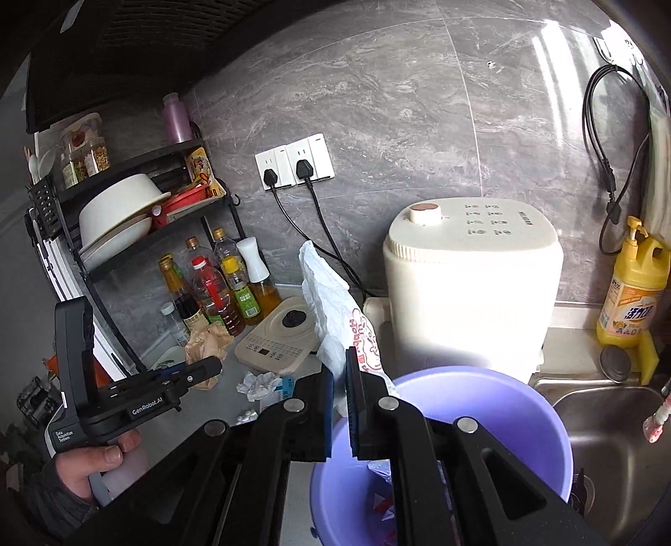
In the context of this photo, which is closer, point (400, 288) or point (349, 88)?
point (400, 288)

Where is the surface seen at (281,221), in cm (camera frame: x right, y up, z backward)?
(-12.5, 15.4, -57.2)

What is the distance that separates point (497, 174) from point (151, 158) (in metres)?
0.67

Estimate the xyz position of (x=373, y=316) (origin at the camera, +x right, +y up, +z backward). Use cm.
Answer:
(5.7, -4.3, -38.0)

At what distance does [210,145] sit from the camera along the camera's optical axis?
53.3cm

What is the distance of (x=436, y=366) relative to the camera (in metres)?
0.26

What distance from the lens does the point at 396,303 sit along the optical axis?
0.895 feet

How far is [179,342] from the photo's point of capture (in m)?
0.59

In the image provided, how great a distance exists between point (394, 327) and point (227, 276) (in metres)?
0.45

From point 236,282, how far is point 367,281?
0.31 metres

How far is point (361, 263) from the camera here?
1.762ft

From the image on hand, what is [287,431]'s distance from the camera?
0.07m

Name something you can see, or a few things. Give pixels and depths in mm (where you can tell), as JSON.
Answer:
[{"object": "dish rack", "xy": [155, 234], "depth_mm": 414}, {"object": "purple bin", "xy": [503, 399], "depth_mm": 174}, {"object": "steel sink", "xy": [608, 420]}]

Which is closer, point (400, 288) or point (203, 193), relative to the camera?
point (400, 288)

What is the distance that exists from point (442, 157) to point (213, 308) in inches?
22.93

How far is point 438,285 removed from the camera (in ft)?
0.72

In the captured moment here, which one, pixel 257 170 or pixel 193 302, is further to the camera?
pixel 193 302

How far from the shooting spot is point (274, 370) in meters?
0.45
